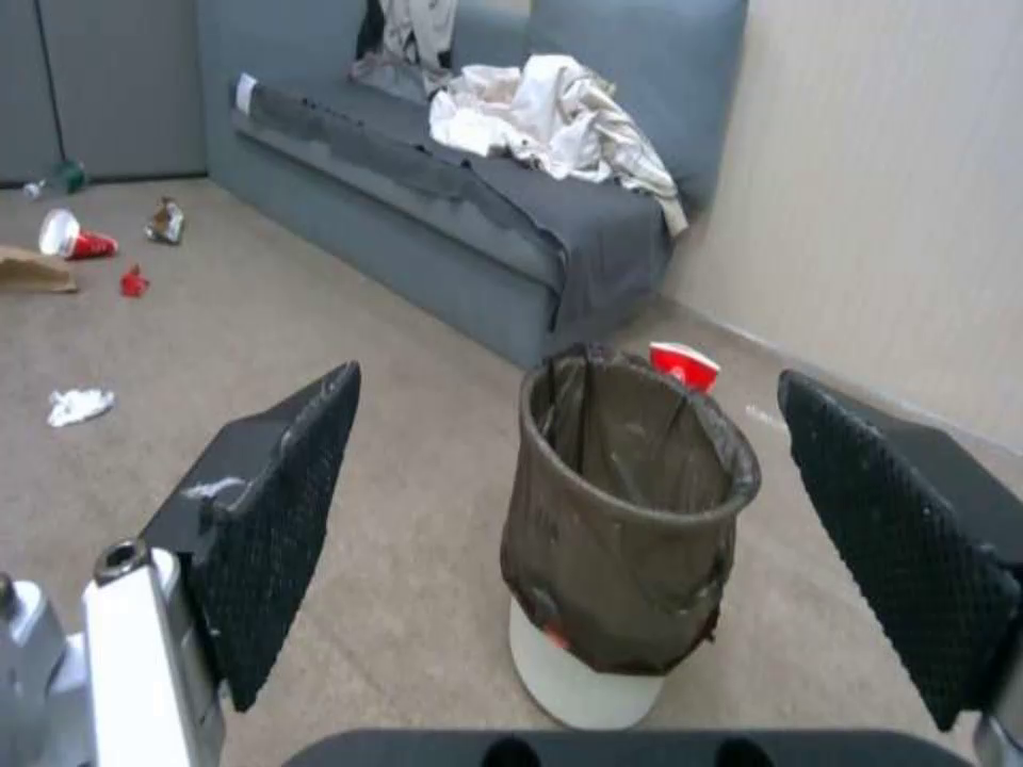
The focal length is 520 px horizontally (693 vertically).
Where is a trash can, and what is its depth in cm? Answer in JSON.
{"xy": [637, 477], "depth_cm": 66.9}
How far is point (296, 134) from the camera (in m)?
1.431
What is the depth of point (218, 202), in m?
1.635
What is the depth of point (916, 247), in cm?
133.5
